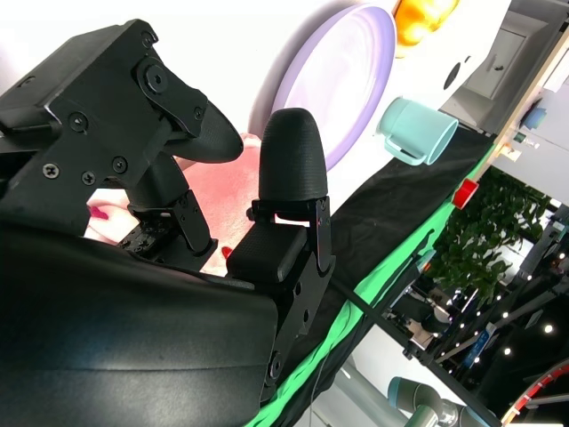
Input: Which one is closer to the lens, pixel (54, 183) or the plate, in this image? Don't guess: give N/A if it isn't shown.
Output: Pixel (54, 183).
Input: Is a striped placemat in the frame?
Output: No.
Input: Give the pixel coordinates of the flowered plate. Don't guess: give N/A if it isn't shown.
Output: N/A
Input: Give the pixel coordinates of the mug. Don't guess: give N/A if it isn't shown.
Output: (413, 129)
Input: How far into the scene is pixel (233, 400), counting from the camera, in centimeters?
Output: ~7.8 cm.
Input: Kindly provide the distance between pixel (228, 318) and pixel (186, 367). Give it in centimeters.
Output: ~1.3 cm.
